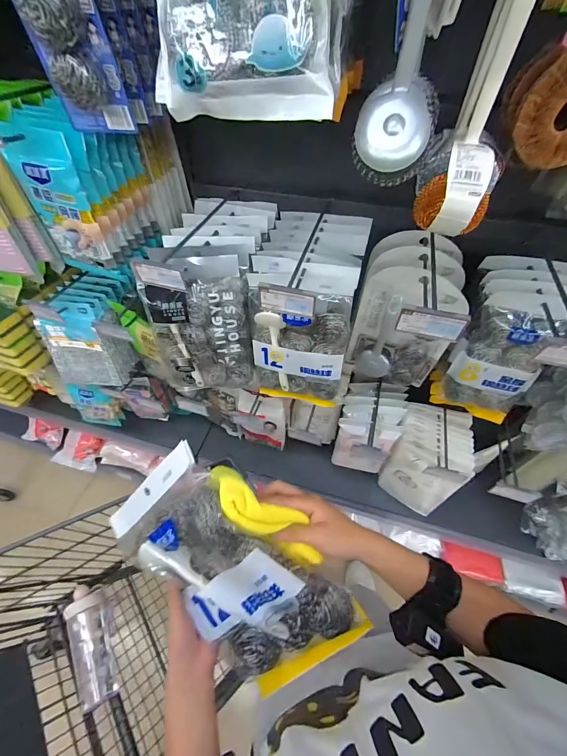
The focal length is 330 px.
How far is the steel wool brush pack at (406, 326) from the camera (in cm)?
63.0
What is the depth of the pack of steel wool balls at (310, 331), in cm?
61.9
